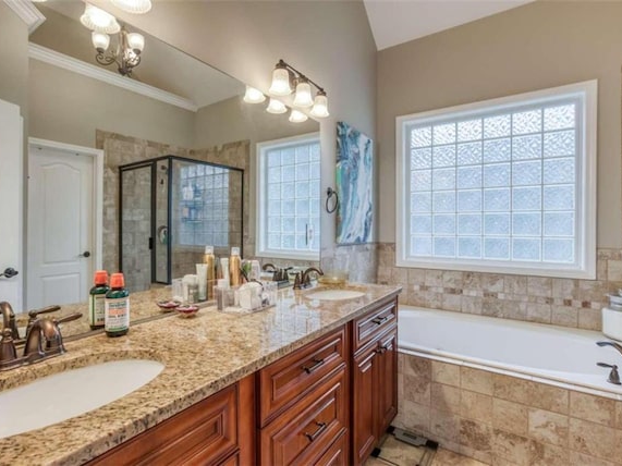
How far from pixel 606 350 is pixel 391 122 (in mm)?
2378

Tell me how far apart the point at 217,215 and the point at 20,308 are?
0.89 meters

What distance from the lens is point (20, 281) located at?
989 millimetres

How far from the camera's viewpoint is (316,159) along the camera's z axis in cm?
242

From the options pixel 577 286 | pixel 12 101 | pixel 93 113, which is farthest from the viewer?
pixel 577 286

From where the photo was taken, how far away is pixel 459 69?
9.97 feet

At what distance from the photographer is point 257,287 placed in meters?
1.54

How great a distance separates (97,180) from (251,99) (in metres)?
1.03

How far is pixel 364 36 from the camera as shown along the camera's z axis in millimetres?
3149

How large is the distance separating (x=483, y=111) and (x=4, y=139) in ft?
10.4

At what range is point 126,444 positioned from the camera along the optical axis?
0.64 metres

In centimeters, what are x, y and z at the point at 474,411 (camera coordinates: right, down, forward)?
(93, 102, 200)

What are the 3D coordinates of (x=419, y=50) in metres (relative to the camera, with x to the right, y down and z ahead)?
(1.00, -1.68, 3.21)

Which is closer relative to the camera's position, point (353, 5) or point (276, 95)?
point (276, 95)

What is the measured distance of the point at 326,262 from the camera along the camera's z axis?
252cm

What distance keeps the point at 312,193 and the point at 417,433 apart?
5.52ft

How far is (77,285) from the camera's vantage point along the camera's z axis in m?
1.14

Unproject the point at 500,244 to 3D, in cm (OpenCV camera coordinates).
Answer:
(157, 9, 292)

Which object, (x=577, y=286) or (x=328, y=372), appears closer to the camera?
(x=328, y=372)

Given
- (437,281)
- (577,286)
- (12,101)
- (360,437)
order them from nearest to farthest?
1. (12,101)
2. (360,437)
3. (577,286)
4. (437,281)

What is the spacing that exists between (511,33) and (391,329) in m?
2.58

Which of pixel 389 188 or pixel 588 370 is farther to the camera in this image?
pixel 389 188

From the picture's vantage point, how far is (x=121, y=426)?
2.03ft
